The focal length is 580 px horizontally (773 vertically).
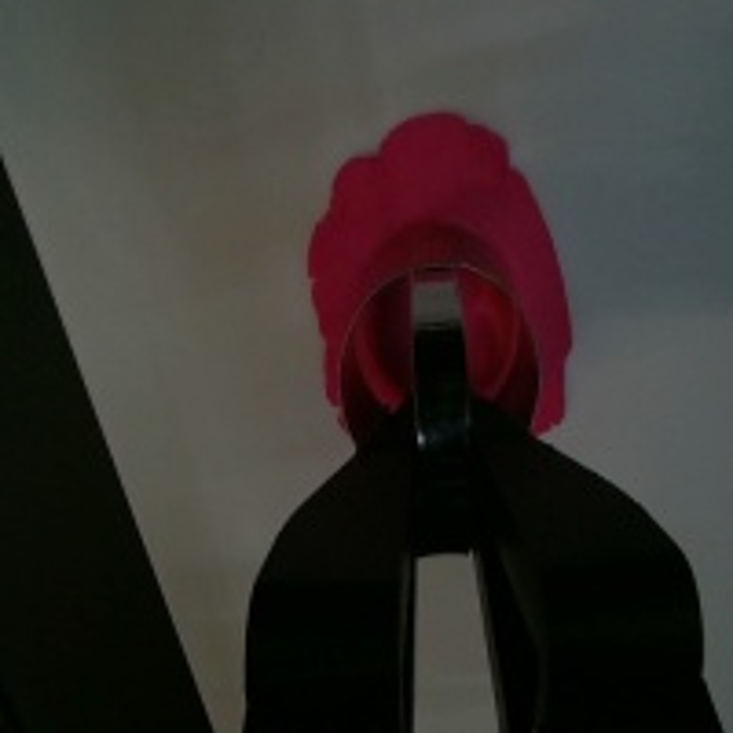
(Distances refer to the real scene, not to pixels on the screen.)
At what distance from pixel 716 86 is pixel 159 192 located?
178mm

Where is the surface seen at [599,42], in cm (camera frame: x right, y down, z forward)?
(6.8, -7.2, 16.2)

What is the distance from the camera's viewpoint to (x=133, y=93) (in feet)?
0.615

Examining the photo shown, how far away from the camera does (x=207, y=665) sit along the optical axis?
10.63 inches

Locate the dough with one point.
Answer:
[448, 254]

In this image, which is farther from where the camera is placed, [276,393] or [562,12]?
[276,393]

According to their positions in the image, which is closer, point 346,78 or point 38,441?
point 346,78

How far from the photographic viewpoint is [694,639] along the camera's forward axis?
0.224 ft

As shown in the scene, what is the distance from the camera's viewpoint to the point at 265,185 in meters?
0.192

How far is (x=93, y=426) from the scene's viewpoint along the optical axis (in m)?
0.233

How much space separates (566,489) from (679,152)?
4.78 inches

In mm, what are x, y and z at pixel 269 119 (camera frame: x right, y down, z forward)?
(-31, -59, 185)

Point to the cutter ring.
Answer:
(456,320)

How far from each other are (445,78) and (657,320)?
0.094 m

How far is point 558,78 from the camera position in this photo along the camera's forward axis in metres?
0.167

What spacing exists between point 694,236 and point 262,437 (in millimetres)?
162

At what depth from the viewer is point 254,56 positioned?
7.04 inches

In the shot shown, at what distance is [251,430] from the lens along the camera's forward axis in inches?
8.85
